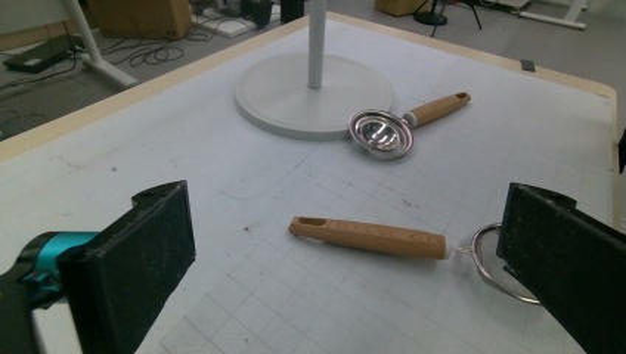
Query: Depth of the wooden-handled strainer located at (369,236) from the viewer (millimeters)?
Result: 243 mm.
Query: how much further is the spot at pixel (352,86) than the spot at pixel (93,145) from the cam
Give it in millimeters.
Result: 93 mm.
Query: Could you estimate how much farther the spot at pixel (586,61) is from the camera than the spot at pixel (142,244) (millimeters)?
Result: 2027 mm.
